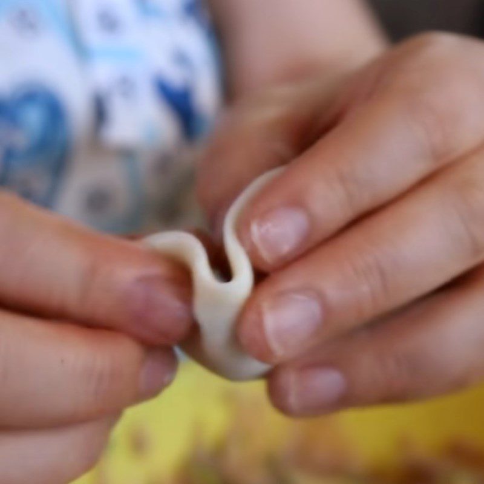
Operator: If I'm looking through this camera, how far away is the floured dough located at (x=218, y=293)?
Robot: approximately 0.221 m
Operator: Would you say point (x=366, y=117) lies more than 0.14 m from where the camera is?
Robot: yes
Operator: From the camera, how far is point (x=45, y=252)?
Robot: approximately 0.227 m
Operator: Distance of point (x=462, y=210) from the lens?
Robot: approximately 0.246 m
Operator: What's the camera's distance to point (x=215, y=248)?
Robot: approximately 0.248 m
